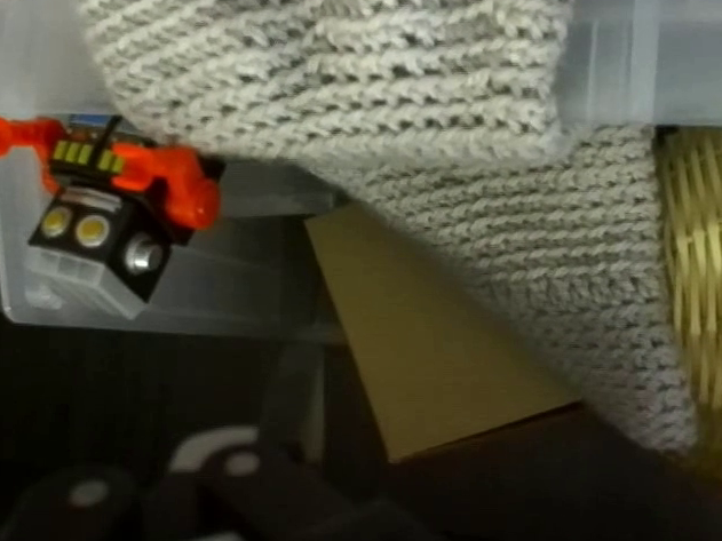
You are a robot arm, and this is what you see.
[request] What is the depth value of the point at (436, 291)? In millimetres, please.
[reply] 314 millimetres
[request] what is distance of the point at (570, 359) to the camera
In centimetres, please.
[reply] 26.3 centimetres
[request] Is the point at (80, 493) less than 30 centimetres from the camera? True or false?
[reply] True
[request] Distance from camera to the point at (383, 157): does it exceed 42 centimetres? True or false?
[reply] False
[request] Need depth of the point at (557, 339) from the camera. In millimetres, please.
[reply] 262 millimetres
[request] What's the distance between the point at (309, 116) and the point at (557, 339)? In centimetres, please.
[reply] 10.7 centimetres
